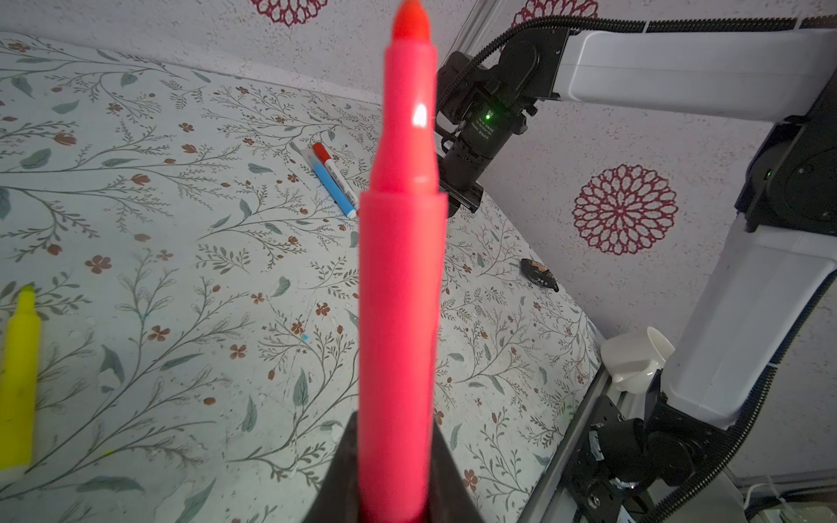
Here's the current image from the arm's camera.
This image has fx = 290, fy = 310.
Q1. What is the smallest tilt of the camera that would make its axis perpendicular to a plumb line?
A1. 39 deg

